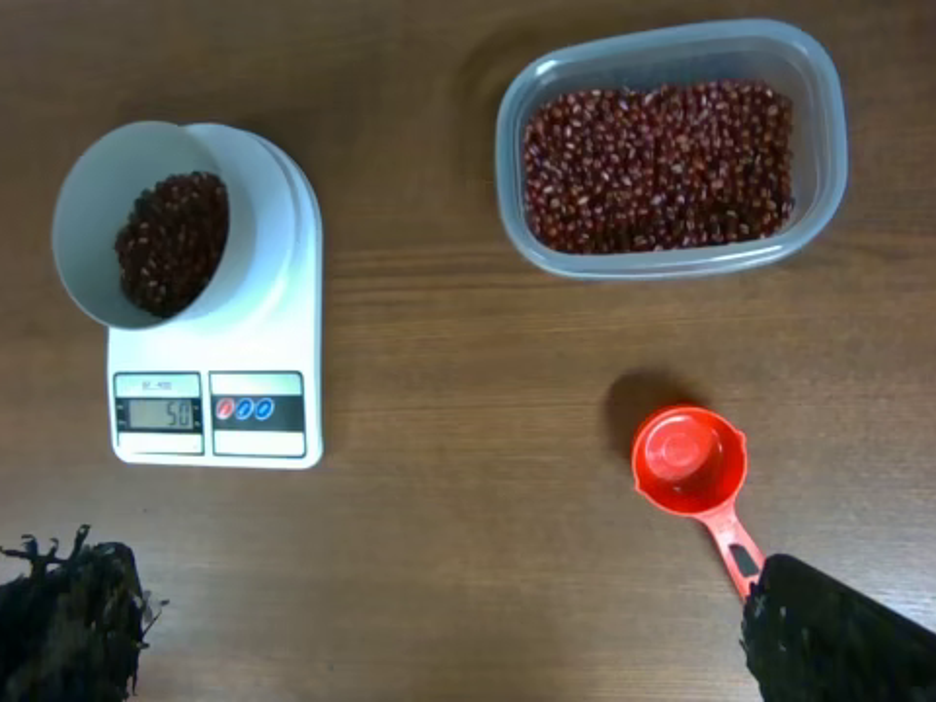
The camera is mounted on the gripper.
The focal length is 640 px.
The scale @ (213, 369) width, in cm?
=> I'd estimate 14.2 cm.
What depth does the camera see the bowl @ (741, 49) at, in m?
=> Roughly 0.307 m.
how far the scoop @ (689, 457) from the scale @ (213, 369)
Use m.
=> Approximately 0.297 m.
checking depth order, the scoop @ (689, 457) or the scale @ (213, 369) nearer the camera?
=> The scoop, it seems.
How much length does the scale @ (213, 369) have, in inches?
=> Roughly 8.4 in.
